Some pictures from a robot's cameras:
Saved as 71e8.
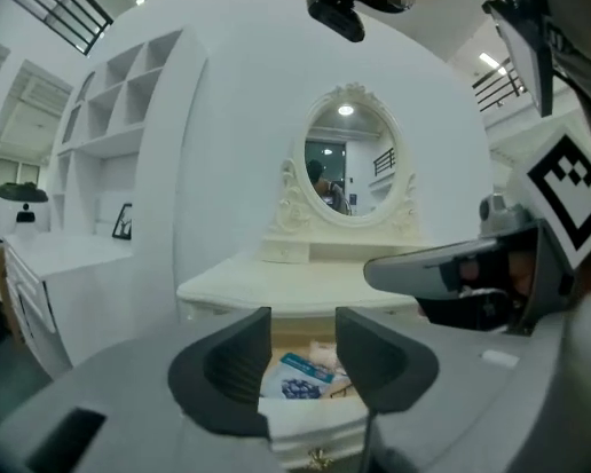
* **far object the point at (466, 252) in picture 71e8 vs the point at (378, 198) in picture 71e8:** The point at (378, 198) in picture 71e8
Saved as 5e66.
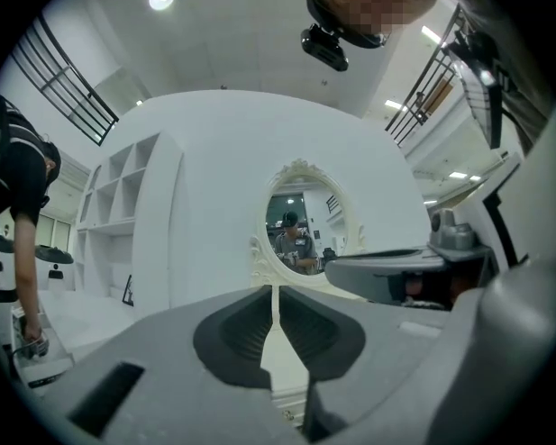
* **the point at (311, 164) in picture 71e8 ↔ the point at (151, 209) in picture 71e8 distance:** 702 millimetres
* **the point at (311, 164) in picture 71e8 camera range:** 730 millimetres
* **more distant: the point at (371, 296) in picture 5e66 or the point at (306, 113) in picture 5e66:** The point at (306, 113) in picture 5e66
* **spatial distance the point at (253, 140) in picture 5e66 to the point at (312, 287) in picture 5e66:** 992 millimetres
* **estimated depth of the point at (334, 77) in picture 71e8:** 657 millimetres
